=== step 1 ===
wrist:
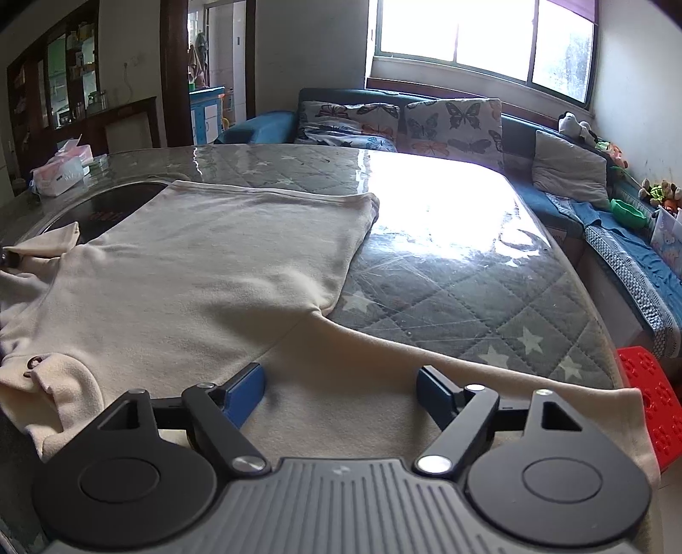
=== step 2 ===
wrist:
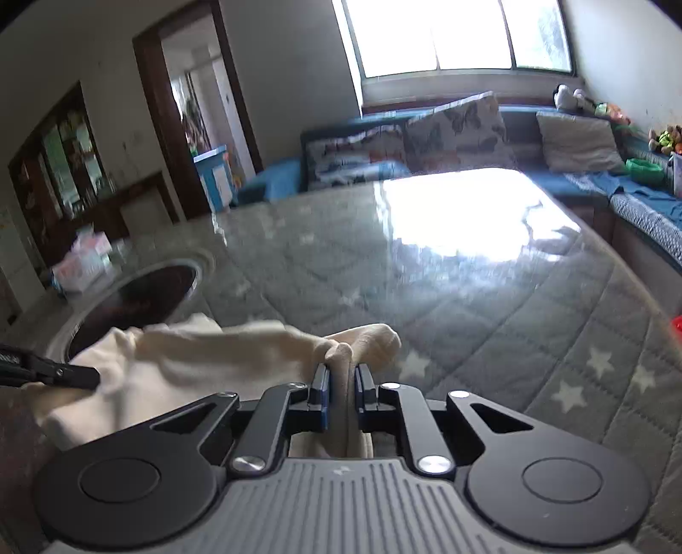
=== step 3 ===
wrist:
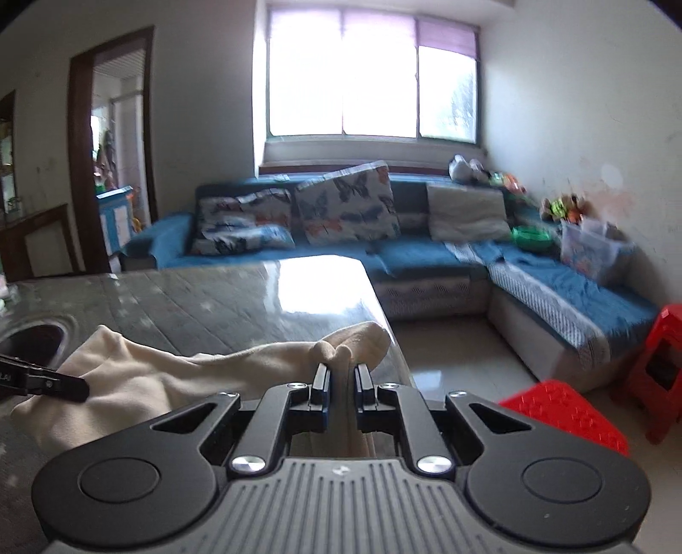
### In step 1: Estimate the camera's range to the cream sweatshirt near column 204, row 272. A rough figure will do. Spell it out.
two hundred thirty-four millimetres

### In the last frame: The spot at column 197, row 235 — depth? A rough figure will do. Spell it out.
one thousand seven hundred sixty-six millimetres

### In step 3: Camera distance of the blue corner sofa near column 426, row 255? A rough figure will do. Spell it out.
one thousand six hundred fifty-six millimetres

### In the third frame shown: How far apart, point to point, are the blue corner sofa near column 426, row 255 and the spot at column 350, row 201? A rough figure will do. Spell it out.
five hundred ninety-eight millimetres

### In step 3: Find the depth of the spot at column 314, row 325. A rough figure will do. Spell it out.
four hundred seven millimetres

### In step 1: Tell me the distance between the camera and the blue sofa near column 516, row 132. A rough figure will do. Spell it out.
one thousand six hundred five millimetres

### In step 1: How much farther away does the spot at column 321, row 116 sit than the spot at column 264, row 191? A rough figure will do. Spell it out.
one thousand three hundred thirty-six millimetres

